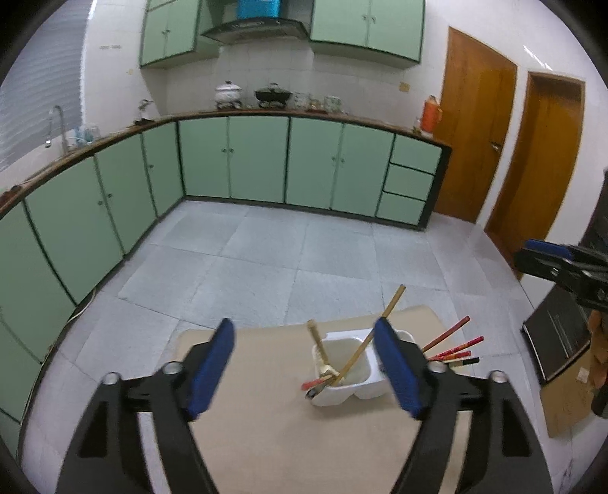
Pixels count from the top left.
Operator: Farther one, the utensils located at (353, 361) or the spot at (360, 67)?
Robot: The spot at (360, 67)
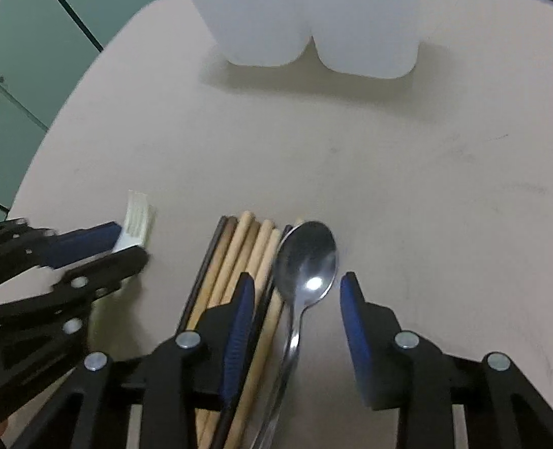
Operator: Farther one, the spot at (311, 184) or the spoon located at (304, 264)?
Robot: The spot at (311, 184)
